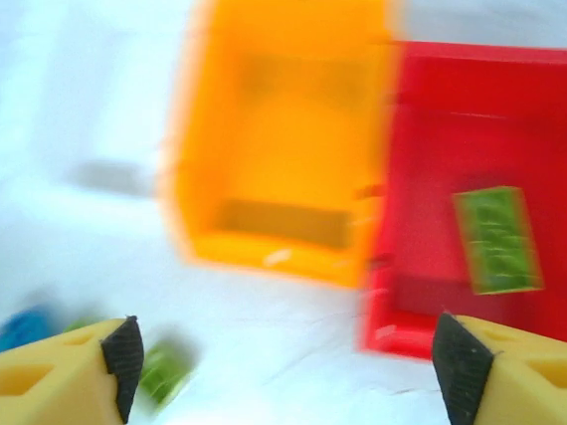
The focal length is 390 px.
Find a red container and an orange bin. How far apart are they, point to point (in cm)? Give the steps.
Red container: pixel (487, 116), depth ≈ 27.0 cm
Orange bin: pixel (273, 178), depth ≈ 29.8 cm
Difference in the image plane ≈ 15.6 cm
Depth difference = 29.8 − 27.0 = 2.8 cm
Total distance = √(difference in the image plane² + depth difference²) = √(15.6² + 2.8²) = 15.8 cm
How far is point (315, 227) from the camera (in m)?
0.29
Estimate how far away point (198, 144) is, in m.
0.25
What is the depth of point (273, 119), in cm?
30.5
